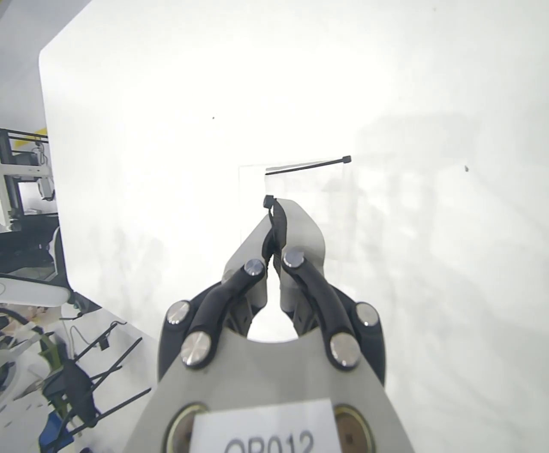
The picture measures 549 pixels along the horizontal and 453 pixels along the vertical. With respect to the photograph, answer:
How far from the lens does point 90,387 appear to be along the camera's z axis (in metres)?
1.562

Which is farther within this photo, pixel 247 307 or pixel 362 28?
pixel 362 28

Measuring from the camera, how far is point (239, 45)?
199 millimetres

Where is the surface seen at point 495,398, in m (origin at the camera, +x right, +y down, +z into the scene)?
(0.156, 0.133, 0.137)

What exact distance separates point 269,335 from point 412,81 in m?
0.276

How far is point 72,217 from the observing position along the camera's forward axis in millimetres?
463

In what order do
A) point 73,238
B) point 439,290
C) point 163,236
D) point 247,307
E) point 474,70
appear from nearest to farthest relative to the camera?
point 247,307, point 474,70, point 439,290, point 163,236, point 73,238

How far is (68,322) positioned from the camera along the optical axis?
106.81 inches

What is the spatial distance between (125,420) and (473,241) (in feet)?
13.279

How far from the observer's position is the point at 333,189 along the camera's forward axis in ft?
0.572

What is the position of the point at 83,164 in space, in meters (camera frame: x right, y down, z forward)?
(-0.410, -0.108, 0.400)

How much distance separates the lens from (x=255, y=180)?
213 mm

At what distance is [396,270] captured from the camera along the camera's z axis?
157 mm

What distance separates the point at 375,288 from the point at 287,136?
0.161m

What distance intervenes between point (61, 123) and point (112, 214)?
0.854 ft

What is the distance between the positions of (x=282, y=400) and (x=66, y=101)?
63.6 centimetres

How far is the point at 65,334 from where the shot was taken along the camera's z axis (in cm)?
285.0

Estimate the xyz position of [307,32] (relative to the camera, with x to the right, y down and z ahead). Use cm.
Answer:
(2.5, -15.9, 16.8)

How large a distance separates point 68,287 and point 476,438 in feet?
7.285

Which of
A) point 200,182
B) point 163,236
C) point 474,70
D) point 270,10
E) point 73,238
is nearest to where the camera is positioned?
point 474,70

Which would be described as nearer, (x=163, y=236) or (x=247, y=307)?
(x=247, y=307)

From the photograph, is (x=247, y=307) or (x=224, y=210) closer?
(x=247, y=307)

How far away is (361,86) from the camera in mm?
154
